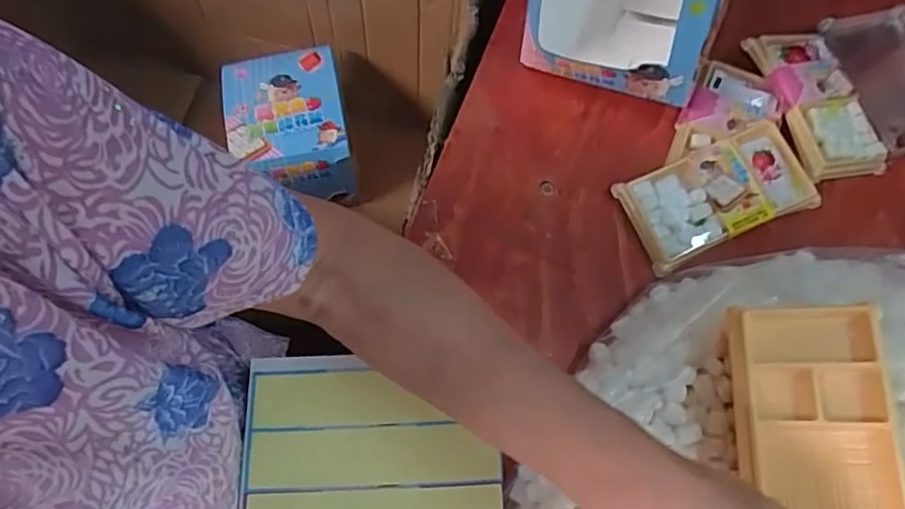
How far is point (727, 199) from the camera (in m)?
0.45
